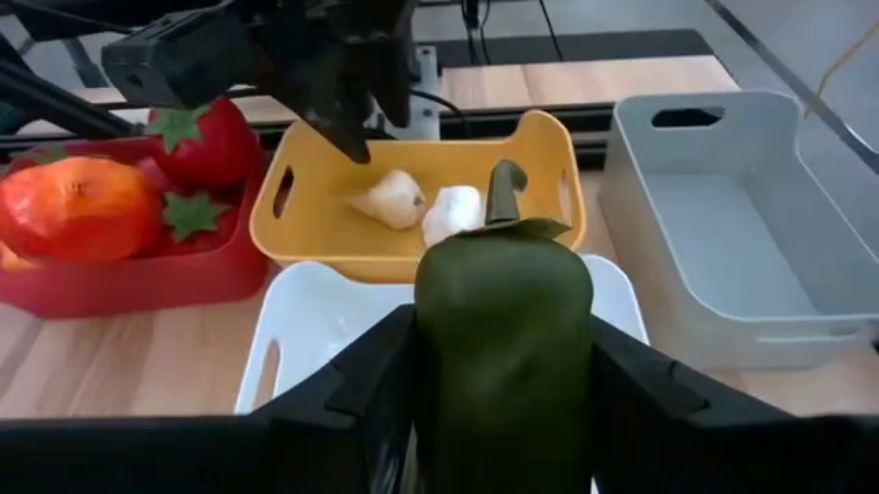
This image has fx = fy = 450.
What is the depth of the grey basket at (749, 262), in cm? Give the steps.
Real size ≈ 21.1 cm
Opposite edges: (678, 95), (793, 365)
Size in the image = √((793 - 678)² + (365 - 95)²) = 293 px
Distance from the camera = focal length · real size / size in the image = 450 · 21.1 / 293 = 32.4 cm
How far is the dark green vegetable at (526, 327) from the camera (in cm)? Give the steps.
Real size ≈ 3.3 cm
Opposite edges: (419, 327), (588, 327)
Size in the image = 588 - 419 = 169 px
Distance from the camera = focal length · real size / size in the image = 450 · 3.3 / 169 = 8.8 cm
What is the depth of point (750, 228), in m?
0.360
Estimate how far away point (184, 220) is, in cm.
29.5
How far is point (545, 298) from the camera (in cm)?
8.3
